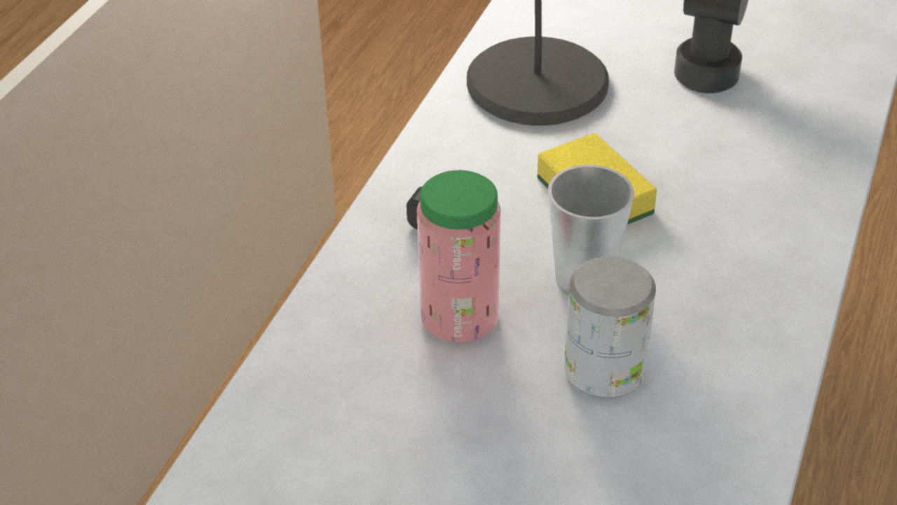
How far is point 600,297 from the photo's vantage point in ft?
3.77

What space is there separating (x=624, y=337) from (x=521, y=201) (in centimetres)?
29.8

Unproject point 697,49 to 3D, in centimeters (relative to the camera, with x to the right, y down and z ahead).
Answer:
(28.3, -23.0, 154.1)

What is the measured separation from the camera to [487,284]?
1222 millimetres

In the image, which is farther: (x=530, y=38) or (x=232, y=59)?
(x=232, y=59)

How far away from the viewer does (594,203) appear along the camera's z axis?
4.272ft

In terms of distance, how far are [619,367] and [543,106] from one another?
1.387 feet

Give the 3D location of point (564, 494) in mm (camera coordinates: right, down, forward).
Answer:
(97, 201, 1132)

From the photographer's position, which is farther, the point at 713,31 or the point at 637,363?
the point at 713,31

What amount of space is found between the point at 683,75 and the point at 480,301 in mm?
474

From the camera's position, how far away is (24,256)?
4.908ft

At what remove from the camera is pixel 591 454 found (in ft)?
3.82

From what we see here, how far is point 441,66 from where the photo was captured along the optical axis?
2.69 meters

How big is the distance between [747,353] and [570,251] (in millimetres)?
188

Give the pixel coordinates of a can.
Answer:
[609,326]

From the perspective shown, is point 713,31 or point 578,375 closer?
point 578,375

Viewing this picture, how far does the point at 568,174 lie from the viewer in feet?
4.20

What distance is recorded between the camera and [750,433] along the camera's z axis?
46.41 inches
